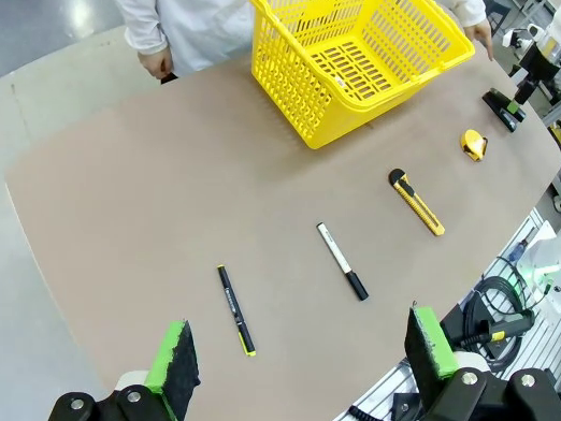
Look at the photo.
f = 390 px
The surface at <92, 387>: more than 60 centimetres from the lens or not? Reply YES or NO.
YES
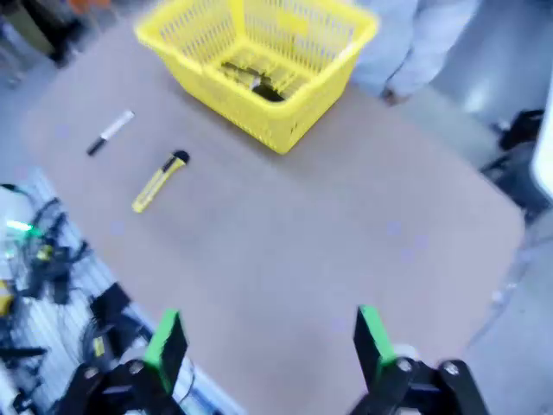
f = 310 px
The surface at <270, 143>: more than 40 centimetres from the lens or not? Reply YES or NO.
YES
